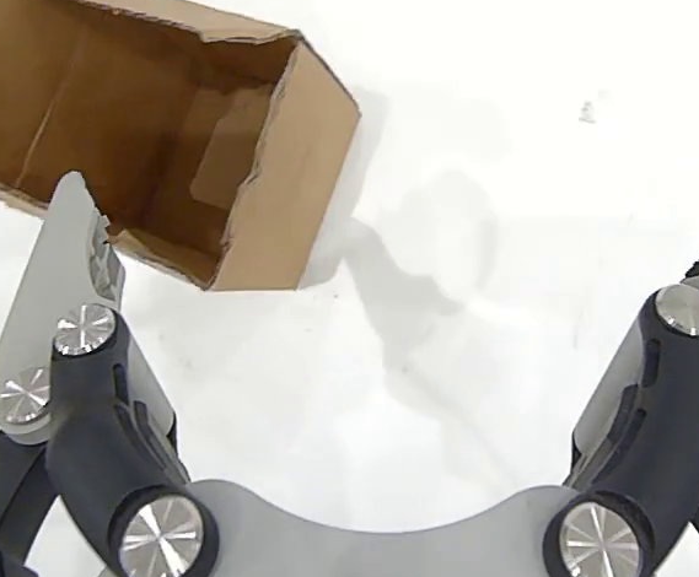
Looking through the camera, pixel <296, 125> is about 19.1 centimetres away.
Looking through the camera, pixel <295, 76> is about 17.6 centimetres away.
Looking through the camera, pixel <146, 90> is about 23.3 centimetres away.
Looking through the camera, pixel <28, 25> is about 17.7 centimetres away.
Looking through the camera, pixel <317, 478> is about 25.7 centimetres away.
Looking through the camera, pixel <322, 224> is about 25.4 centimetres away.
